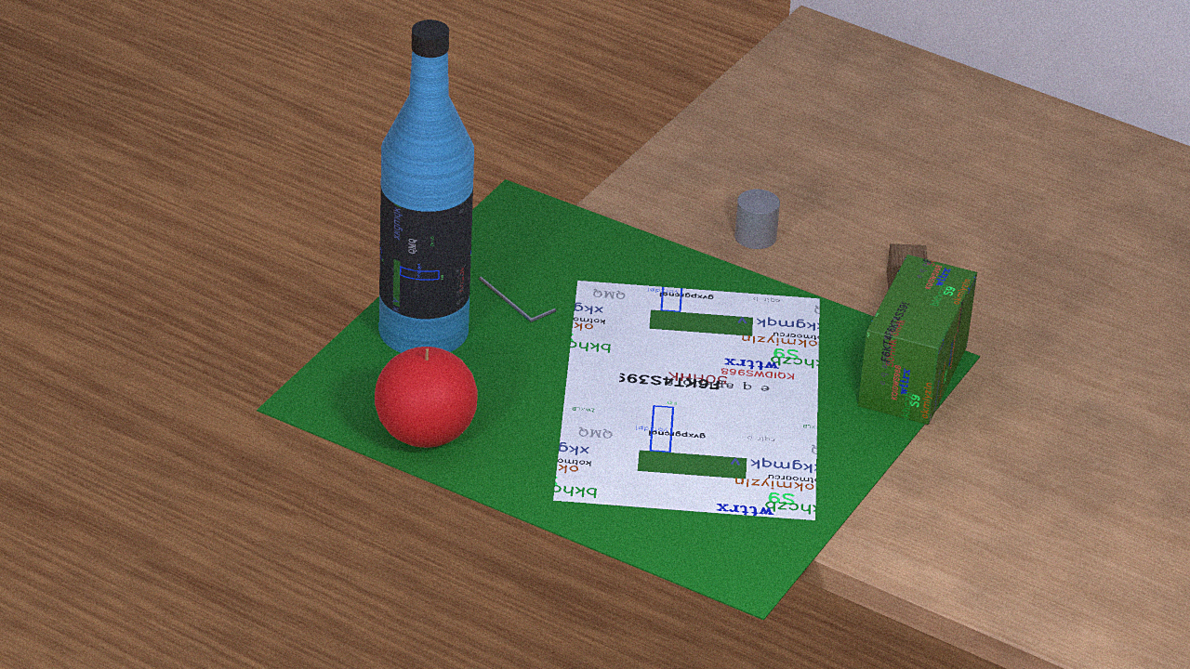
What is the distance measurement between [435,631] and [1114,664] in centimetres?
111.2

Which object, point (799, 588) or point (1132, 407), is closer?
point (1132, 407)

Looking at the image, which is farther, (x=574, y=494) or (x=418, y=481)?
(x=418, y=481)

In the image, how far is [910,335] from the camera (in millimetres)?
2914

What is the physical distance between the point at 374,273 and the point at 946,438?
1.36 meters

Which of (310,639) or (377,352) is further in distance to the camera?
(310,639)

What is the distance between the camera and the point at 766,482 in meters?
2.88

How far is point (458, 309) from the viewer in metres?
2.98

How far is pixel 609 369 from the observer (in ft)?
9.81

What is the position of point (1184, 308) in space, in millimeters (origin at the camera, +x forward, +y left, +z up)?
(3100, -513, 22)

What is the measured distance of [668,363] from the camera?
3.00 metres

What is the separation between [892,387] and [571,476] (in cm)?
28.1

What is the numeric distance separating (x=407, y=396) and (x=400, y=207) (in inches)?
6.45

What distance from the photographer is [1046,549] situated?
2.83 meters

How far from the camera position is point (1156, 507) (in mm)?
2883

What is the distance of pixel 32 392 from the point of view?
397.0 centimetres

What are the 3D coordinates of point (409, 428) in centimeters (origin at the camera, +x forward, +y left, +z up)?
(285.7, 14.9, -7.6)
